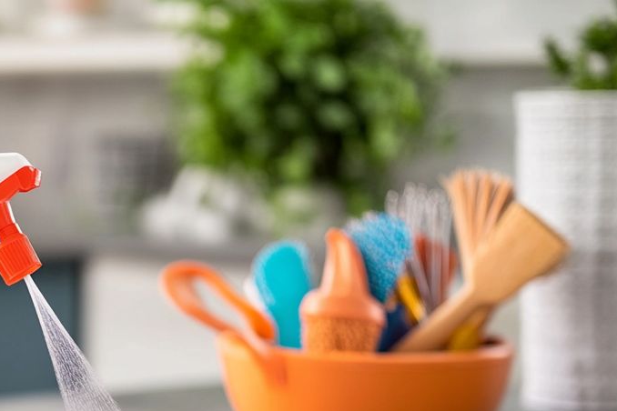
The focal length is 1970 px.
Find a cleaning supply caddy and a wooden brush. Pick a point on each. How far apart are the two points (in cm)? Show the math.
Cleaning supply caddy: pixel (387, 318), depth ≈ 145.5 cm
Wooden brush: pixel (474, 230), depth ≈ 146.8 cm
Offset across the image ≈ 9.5 cm
Depth offset = 146.8 − 145.5 = 1.3 cm
Total distance = √(offset across the image² + depth offset²) = √(9.5² + 1.3²) = 9.6 cm
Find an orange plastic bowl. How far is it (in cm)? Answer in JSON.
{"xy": [344, 384], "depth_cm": 140.3}
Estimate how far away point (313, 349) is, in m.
1.415
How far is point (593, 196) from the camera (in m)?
1.569
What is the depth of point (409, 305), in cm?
145.5
